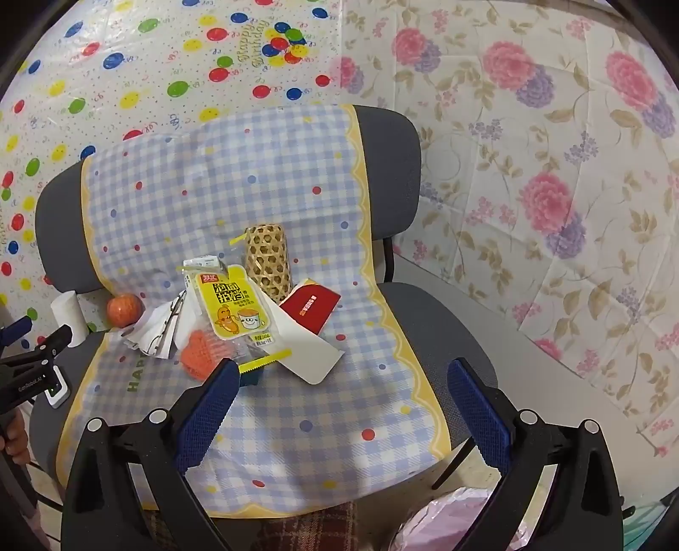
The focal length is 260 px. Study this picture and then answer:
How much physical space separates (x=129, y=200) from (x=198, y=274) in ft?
0.73

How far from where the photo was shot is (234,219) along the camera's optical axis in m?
0.43

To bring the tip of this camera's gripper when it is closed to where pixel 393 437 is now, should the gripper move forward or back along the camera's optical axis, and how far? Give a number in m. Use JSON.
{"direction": "forward", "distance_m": 0.138}

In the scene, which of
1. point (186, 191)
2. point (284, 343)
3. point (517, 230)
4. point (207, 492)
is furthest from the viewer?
point (517, 230)

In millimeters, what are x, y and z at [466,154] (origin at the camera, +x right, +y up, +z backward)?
(258, 278, -449)

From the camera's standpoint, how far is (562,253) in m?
0.35

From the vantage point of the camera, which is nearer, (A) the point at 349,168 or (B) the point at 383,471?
(B) the point at 383,471

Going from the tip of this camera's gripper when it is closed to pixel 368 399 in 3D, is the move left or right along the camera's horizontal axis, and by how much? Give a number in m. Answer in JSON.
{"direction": "right", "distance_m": 0.032}

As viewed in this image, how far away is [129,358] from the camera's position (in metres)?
0.33

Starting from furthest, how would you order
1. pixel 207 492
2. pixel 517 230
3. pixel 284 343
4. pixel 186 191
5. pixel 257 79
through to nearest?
pixel 257 79 > pixel 517 230 > pixel 186 191 > pixel 284 343 > pixel 207 492

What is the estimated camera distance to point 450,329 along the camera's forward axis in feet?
1.33

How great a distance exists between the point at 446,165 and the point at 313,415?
54.3 cm

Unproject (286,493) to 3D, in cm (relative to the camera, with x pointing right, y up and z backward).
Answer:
(-6.6, -24.3, -23.3)

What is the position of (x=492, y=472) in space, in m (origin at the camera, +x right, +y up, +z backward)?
(0.460, -0.566, -0.553)

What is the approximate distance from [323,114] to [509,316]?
1.869 ft

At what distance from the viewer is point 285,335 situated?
1.223ft

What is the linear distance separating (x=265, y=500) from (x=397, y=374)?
24.9cm

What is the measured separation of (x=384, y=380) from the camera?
33.5cm

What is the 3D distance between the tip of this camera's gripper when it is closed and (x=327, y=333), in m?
0.29

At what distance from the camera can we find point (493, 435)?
65mm

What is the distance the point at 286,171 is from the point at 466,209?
378mm

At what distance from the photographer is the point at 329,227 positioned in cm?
48.6

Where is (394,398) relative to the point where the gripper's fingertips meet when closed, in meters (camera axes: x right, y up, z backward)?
(0.066, -0.105, -0.182)

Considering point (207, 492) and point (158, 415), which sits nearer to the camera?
point (158, 415)

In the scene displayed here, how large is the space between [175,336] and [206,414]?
1.111 ft

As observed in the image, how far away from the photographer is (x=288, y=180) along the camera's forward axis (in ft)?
1.43

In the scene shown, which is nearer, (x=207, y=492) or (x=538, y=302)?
(x=207, y=492)
